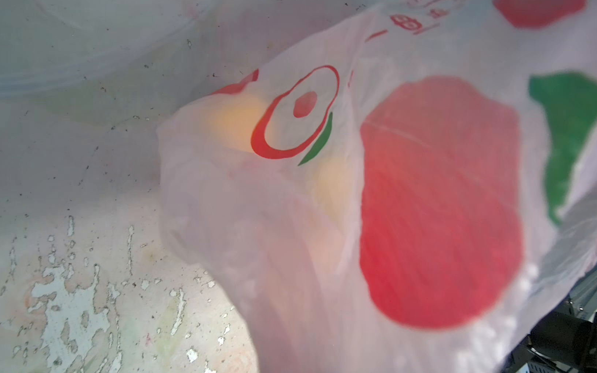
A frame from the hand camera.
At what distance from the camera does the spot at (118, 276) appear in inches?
9.1 in
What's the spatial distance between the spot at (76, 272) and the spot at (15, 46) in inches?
7.4 in
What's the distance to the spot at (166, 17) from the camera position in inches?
10.3 in
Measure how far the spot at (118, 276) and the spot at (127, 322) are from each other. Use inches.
1.6 in
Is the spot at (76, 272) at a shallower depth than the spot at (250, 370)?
yes
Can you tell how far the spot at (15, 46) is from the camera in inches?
8.9 in
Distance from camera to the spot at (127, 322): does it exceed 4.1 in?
yes
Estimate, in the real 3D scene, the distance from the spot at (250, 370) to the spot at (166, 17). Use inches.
13.8 in
